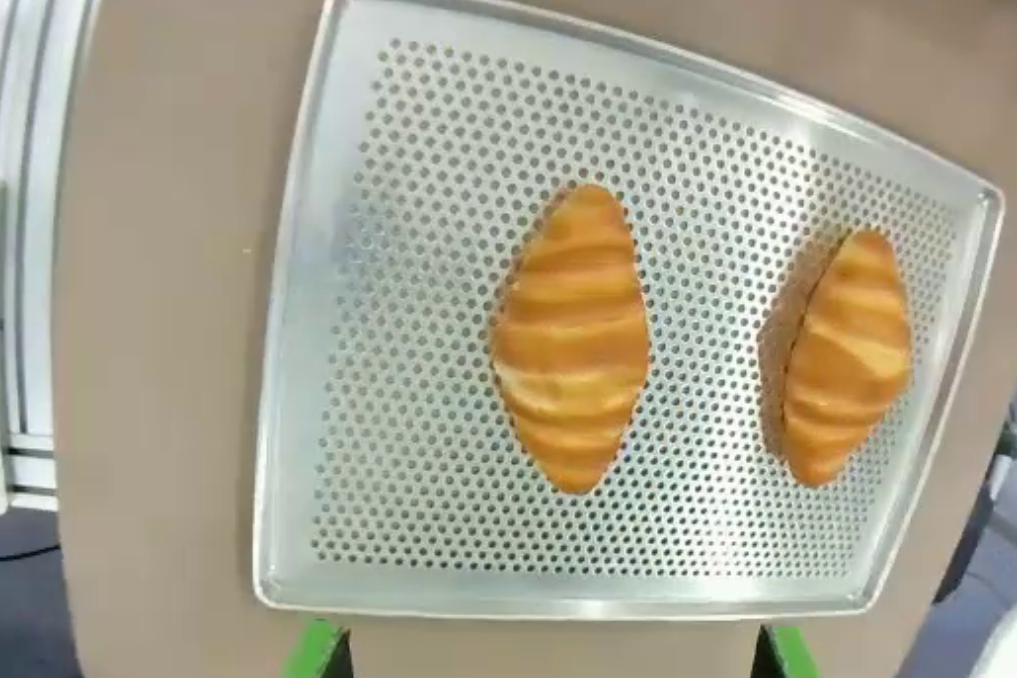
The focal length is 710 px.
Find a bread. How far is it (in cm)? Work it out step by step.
Position in the image: (571, 327)
Endpoints: (529, 453), (623, 214)
Size in pixels = sqrt((623 - 529)**2 + (453 - 214)**2) = 257 px
Physical size ~ 11.9 cm
Depth = focal length * physical size / size in pixels = 710 * 11.9 / 257 = 32.9 cm
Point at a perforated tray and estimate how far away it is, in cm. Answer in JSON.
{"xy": [457, 109], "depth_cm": 29.6}
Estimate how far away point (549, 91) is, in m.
0.302
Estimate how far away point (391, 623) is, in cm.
38.3
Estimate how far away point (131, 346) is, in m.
0.295
